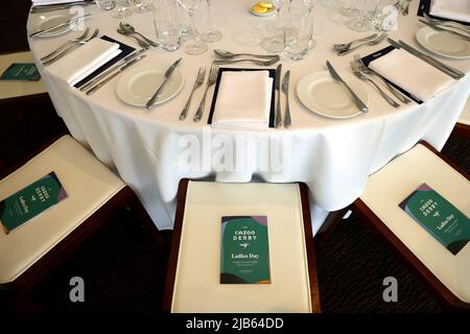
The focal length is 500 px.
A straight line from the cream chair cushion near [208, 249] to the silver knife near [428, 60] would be 0.83m long.
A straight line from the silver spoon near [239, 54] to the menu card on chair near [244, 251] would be 0.57m long.
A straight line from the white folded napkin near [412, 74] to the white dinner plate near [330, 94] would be 0.24m long.
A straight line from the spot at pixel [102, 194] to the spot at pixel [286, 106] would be 0.66m long.
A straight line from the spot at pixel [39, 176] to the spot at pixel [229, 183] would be 0.63m long.
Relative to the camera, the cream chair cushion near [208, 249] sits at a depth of 1.41m.
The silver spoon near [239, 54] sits 1.47m from the camera.
